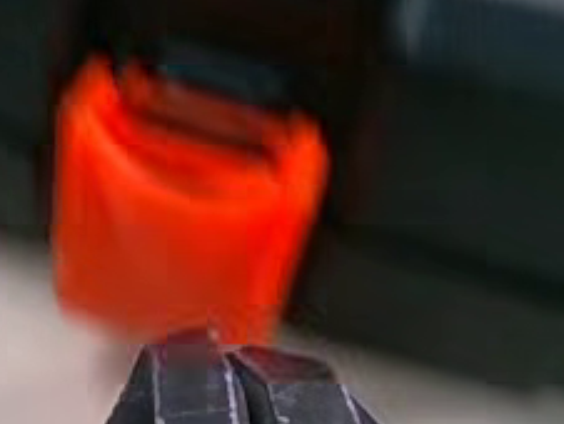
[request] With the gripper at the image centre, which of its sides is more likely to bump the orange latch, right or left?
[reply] left
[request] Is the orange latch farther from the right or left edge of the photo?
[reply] right
